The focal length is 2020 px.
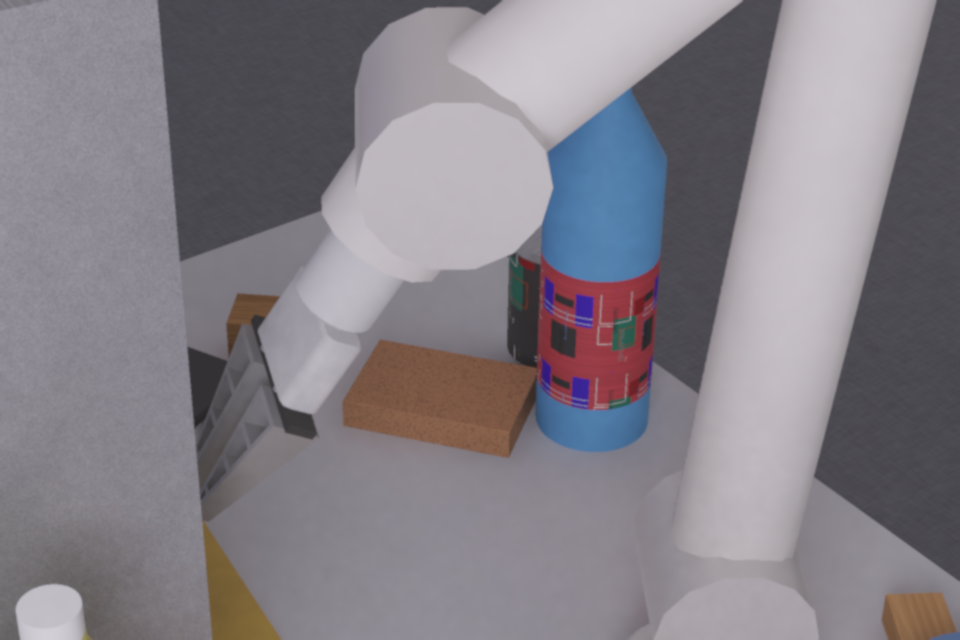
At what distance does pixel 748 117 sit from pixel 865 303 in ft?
2.01

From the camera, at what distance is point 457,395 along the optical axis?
5.117 ft

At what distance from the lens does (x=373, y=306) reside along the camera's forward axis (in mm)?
1096

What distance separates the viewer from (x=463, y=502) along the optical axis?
149.2 centimetres

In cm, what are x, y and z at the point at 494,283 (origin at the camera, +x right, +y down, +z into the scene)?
(1.2, -3.1, 173.7)

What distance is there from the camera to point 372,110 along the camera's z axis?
1.03 metres

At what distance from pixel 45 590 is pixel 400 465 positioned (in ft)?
1.97

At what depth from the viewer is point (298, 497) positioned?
149.5 centimetres

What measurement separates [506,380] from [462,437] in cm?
6.7

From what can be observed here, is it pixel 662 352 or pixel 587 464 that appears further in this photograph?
pixel 662 352

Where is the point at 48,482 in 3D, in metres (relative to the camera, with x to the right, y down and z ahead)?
(-0.213, 0.080, 0.998)

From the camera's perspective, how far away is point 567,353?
1500 mm

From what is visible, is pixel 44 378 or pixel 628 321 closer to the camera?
pixel 44 378

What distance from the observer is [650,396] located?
160.4 cm

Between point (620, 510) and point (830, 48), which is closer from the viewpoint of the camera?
point (830, 48)

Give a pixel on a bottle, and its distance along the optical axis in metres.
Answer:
[600, 280], 1.456 metres

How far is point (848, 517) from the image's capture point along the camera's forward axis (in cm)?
148.3

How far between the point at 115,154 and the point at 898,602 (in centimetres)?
69.0
